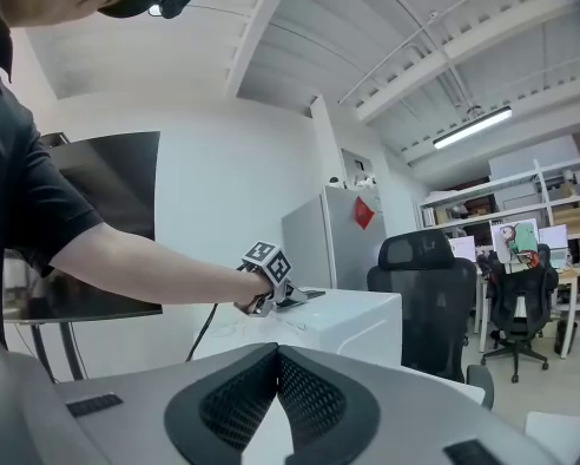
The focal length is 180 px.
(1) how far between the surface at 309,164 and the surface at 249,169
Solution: 60.1 cm
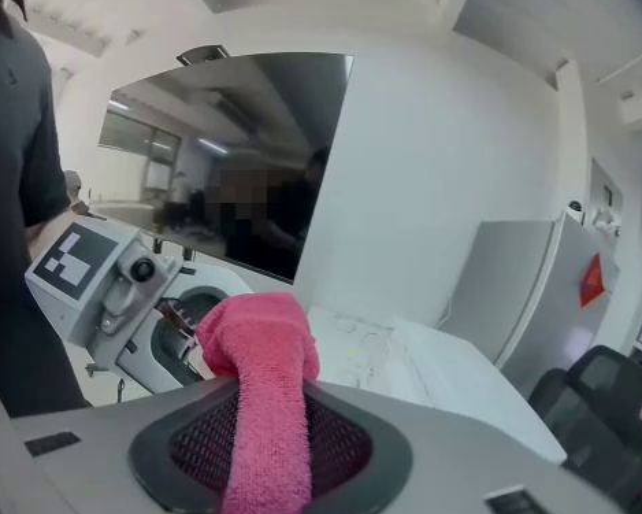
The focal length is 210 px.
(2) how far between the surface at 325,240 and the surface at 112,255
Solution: 104.1 cm
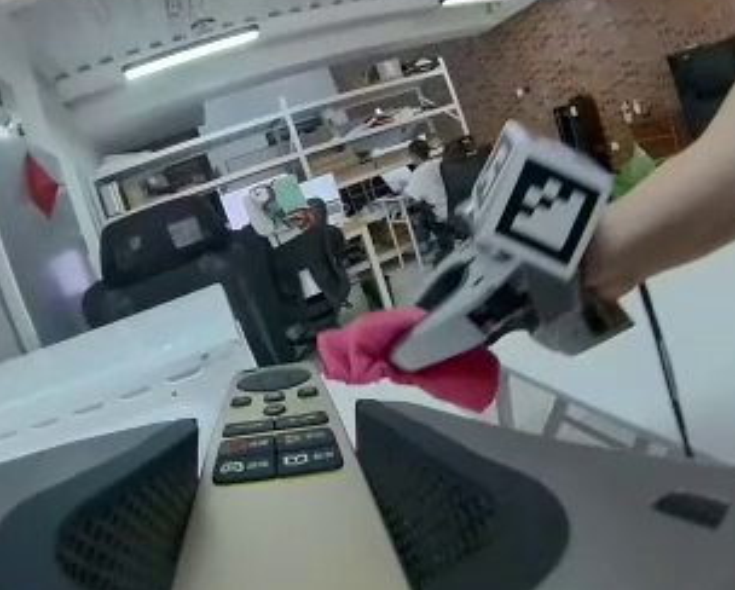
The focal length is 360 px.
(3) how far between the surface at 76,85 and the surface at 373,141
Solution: 297.7 cm
